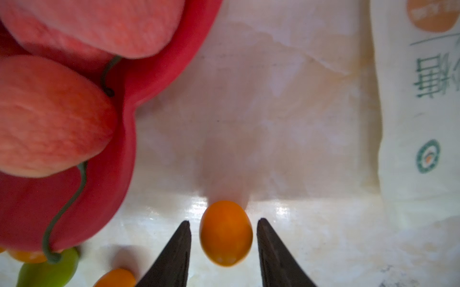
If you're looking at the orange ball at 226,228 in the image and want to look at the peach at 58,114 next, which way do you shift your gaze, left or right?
Left
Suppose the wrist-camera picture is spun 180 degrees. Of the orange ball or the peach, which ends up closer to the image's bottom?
The peach
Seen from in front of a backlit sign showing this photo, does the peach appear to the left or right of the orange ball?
Left
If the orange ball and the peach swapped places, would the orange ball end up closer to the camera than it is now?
Yes
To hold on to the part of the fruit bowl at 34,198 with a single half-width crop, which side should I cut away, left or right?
Right
